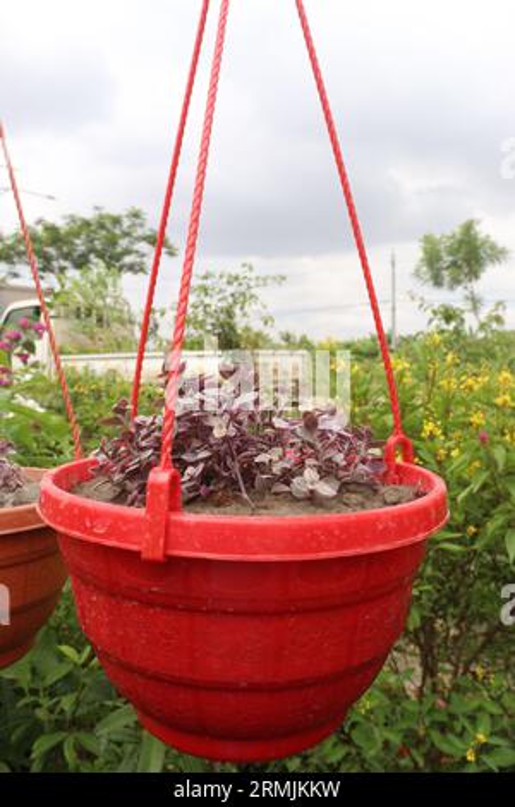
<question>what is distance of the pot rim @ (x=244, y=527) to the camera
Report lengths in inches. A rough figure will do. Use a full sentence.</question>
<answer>In this image, the depth of the pot rim @ (x=244, y=527) is roughly 26 in.</answer>
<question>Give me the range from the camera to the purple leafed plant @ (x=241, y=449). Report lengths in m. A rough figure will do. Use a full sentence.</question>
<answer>The distance between the lens and the purple leafed plant @ (x=241, y=449) is 0.77 m.</answer>
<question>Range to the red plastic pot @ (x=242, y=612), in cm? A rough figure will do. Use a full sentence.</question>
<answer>The red plastic pot @ (x=242, y=612) appears at a camera distance of 67 cm.</answer>
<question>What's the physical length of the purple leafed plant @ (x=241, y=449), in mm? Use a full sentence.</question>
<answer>The overall length of the purple leafed plant @ (x=241, y=449) works out to 185 mm.</answer>
